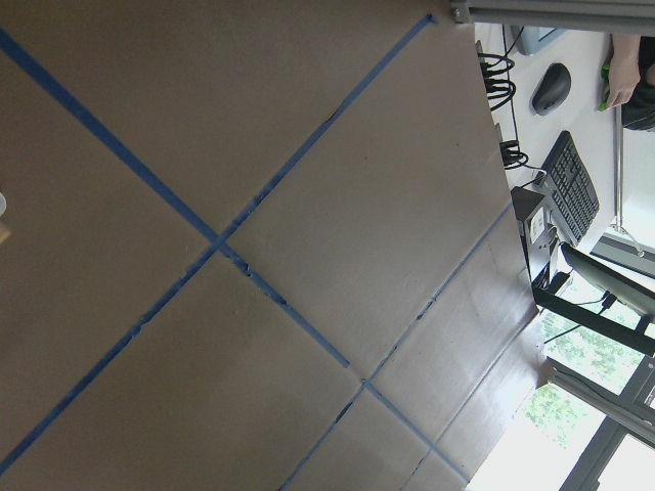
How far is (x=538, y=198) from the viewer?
1.004 metres

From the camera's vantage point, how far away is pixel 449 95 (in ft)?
1.965

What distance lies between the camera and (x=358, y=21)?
46.4 centimetres

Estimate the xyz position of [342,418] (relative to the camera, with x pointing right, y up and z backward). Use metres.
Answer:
(0.022, -0.264, -0.737)

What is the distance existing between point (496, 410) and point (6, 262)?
1.182 meters

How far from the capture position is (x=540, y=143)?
3.387 feet

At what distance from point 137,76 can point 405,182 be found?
1.166ft

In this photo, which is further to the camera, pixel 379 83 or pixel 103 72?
pixel 379 83

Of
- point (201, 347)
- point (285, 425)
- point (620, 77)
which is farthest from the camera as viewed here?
point (620, 77)

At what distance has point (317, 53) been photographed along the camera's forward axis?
0.447m

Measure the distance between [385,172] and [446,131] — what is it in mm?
117

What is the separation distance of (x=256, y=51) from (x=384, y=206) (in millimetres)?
261

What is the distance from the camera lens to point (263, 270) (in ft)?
1.670

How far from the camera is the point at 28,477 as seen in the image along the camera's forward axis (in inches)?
16.51

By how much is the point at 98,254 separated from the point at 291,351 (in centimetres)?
27.8

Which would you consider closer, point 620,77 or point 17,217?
point 17,217

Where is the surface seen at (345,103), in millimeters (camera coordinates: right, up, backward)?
(18, 149, -492)

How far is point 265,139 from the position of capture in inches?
17.54

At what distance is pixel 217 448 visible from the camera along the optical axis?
57.1 centimetres

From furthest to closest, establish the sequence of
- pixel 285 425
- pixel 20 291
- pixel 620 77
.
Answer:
pixel 620 77 > pixel 285 425 > pixel 20 291

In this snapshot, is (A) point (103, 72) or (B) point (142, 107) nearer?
(A) point (103, 72)

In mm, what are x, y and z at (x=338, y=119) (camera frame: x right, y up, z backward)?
(11, 134, -494)

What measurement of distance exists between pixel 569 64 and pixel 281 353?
0.858 metres
